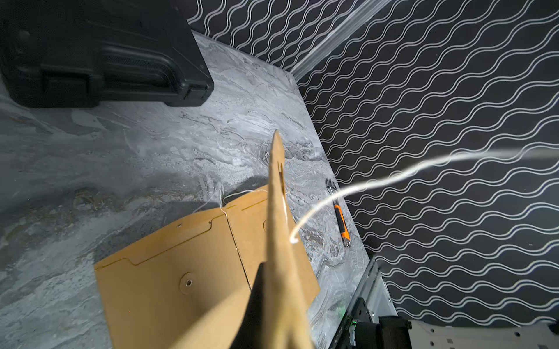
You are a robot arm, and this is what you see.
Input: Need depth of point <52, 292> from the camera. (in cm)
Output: 18.4 cm
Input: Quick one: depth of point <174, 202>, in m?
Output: 0.289 m
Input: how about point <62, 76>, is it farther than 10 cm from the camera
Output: yes
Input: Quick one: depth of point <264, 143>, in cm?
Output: 49.2 cm
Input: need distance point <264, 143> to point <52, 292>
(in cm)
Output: 39.4 cm
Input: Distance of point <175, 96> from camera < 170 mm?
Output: no
